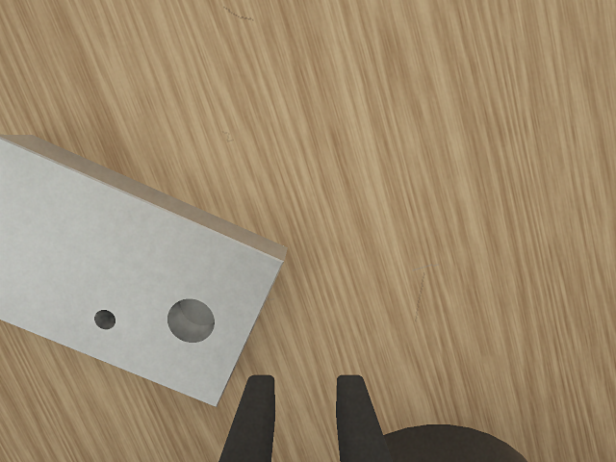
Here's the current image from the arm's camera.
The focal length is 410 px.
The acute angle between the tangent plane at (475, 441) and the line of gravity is 0°.
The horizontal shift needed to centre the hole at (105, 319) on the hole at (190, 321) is 1.1 in.
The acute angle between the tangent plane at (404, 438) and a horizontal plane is 90°.
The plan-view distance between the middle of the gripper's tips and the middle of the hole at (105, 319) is 2.6 in.
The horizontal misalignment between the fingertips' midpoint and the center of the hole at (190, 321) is 1.5 in.
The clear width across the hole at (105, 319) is 0.3 in.
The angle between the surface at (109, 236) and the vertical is 90°.
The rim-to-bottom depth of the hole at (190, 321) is 0.5 in.
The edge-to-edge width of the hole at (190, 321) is 0.6 in.
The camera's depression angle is 77°.
